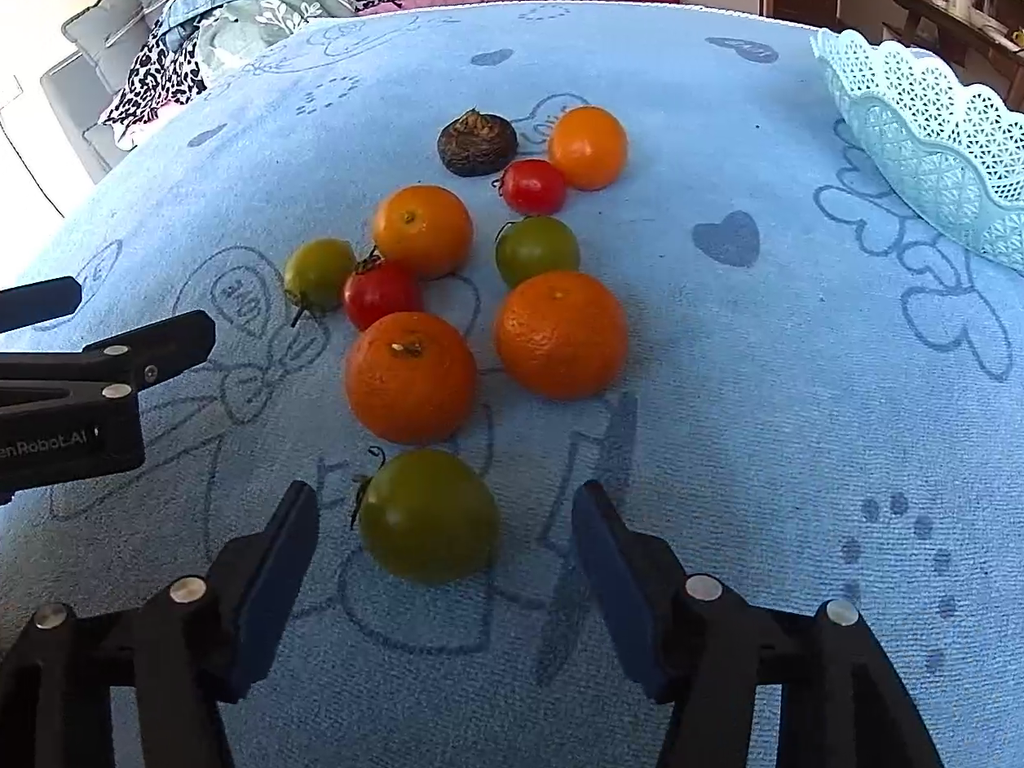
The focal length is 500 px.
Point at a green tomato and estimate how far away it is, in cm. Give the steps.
Pixel: (426, 514)
Opposite edges: (359, 509), (500, 526)
Size in the image = sqrt((500 - 359)**2 + (526 - 509)**2) = 142 px
Actual size ~ 3.4 cm
Depth = focal length * actual size / size in the image = 500 * 3.4 / 142 = 12.0 cm
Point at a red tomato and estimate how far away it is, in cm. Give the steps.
Pixel: (380, 293)
Opposite edges: (343, 306), (418, 280)
Size in the image = sqrt((418 - 343)**2 + (306 - 280)**2) = 79 px
Actual size ~ 2.7 cm
Depth = focal length * actual size / size in the image = 500 * 2.7 / 79 = 17.1 cm
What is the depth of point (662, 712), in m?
0.092
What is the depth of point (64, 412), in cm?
8.6
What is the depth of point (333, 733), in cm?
10.4
